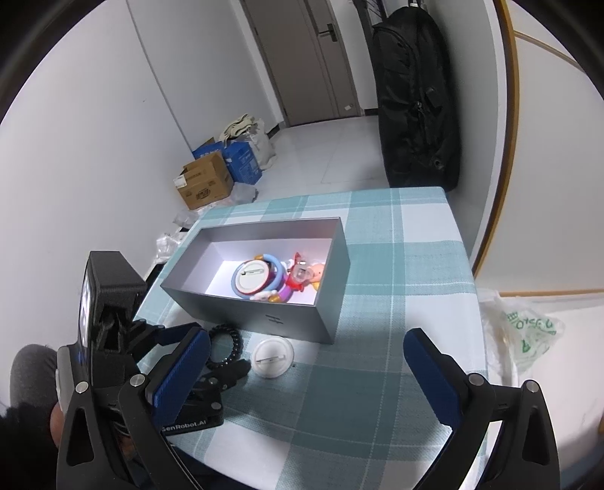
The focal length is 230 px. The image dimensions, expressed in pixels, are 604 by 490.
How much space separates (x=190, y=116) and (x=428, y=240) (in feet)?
5.10

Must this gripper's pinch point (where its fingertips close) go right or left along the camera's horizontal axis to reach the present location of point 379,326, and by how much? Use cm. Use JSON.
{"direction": "right", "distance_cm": 6.2}

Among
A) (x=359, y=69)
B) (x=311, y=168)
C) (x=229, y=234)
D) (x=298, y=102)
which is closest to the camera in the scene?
(x=229, y=234)

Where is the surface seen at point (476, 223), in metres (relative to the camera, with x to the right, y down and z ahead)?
(0.301, -0.068, 0.332)

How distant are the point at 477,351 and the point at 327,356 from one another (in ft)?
0.43

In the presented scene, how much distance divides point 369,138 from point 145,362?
1.83 meters

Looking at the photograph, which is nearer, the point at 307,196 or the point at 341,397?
the point at 341,397

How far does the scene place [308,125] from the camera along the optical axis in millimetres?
2163

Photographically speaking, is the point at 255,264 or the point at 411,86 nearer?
the point at 255,264

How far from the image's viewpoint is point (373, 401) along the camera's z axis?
0.15 m

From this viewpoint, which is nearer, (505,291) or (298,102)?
(505,291)

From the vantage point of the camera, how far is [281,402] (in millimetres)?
167

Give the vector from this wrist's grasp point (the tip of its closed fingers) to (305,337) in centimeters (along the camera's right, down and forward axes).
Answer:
(-0.3, 3.0, 6.7)

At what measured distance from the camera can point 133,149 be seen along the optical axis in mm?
821

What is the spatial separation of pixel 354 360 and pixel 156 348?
0.24m

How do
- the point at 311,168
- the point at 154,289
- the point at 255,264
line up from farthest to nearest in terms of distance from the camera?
the point at 311,168
the point at 154,289
the point at 255,264

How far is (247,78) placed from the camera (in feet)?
5.36

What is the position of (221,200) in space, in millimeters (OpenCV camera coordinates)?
(-456, -324, 1144)

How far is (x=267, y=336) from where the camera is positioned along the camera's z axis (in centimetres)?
21.8

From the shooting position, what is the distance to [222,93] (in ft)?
4.53

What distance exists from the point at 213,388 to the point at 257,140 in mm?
1593

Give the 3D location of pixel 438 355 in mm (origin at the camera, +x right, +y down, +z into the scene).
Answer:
(52, 38, 77)

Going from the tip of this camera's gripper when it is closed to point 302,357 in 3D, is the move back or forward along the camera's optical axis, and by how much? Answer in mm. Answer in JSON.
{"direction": "forward", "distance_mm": 64}

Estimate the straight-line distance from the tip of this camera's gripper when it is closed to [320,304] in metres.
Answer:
0.03

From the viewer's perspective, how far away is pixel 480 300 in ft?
1.36

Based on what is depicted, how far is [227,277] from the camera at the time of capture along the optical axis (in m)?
0.29

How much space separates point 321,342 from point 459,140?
0.46 m
